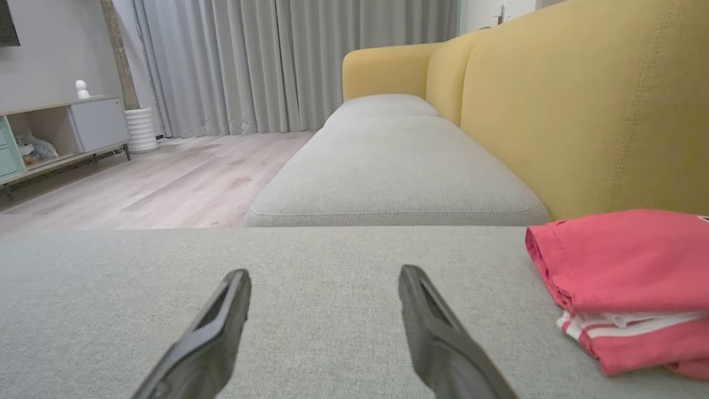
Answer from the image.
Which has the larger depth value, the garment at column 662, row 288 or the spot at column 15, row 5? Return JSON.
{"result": "spot at column 15, row 5"}
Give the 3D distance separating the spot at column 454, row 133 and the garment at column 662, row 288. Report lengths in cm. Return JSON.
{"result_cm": 96.2}
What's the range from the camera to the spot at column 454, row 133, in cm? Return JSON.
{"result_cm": 117.4}
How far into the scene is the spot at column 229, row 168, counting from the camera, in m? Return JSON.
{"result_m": 2.525}
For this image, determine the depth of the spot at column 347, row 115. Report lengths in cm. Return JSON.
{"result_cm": 173.5}
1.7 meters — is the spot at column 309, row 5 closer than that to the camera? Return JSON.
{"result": false}
